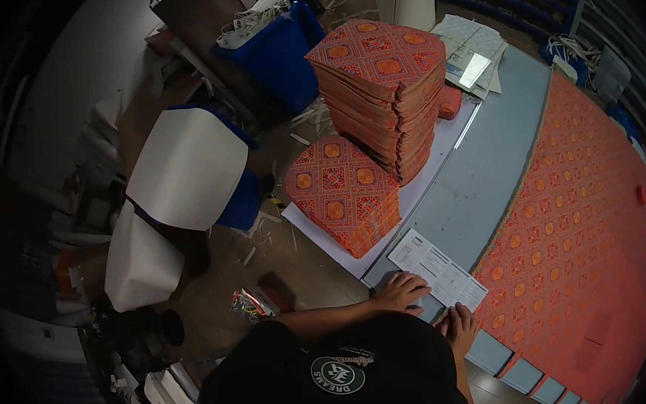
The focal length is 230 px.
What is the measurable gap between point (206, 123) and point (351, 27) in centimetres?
101.4

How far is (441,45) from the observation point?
28.6 centimetres

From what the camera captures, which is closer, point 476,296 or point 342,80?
point 342,80

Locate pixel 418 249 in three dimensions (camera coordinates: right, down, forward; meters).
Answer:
(0.243, 0.123, 0.550)

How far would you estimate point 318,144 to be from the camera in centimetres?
52.5

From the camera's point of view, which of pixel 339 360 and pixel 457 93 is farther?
pixel 457 93

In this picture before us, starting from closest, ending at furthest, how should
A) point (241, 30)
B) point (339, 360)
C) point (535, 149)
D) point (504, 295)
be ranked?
1. point (339, 360)
2. point (504, 295)
3. point (535, 149)
4. point (241, 30)

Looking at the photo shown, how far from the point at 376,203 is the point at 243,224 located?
1574mm

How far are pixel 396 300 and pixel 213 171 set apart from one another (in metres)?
1.06

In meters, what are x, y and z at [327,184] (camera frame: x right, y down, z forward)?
(0.009, -0.036, 0.486)

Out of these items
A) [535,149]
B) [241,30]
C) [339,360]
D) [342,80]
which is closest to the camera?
[339,360]

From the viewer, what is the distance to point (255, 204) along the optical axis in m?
1.85

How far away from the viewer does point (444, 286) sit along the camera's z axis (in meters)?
0.49

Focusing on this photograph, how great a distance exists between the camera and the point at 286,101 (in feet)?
6.24

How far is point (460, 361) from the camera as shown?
376 millimetres

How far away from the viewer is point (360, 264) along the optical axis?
602mm

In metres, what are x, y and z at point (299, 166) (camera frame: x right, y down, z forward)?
(-0.053, -0.079, 0.521)

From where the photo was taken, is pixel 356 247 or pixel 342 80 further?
pixel 356 247

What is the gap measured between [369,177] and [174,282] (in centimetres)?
177.3

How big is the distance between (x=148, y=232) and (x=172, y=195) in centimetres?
67.7

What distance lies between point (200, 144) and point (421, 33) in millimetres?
1135

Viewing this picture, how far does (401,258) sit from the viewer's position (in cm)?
55.6

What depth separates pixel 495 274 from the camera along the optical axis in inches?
17.81
